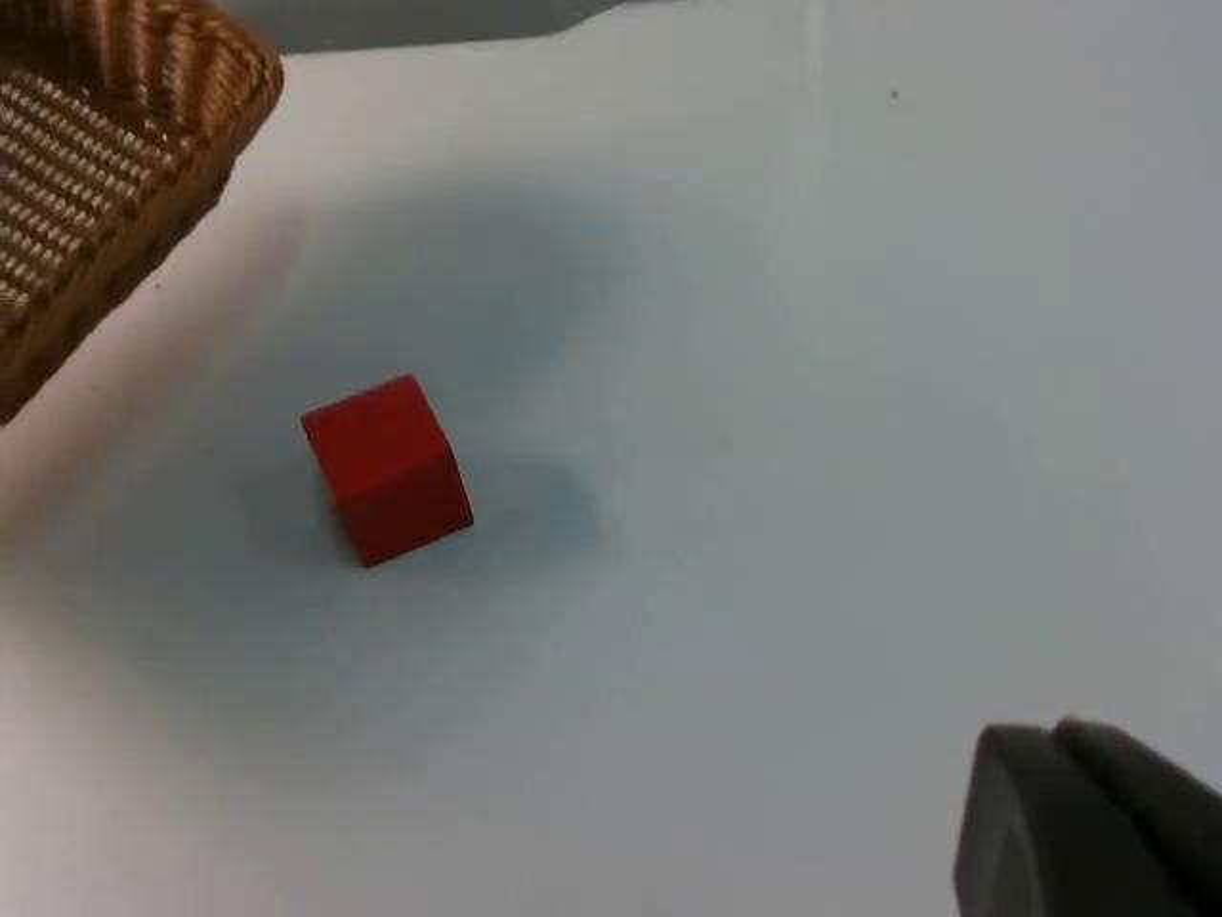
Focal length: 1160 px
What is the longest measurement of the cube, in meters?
That's around 0.068 m.
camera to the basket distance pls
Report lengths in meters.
Looks like 0.516 m.
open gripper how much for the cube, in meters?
I'd put it at 0.048 m.
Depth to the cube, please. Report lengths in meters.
It's roughly 0.450 m from the lens.
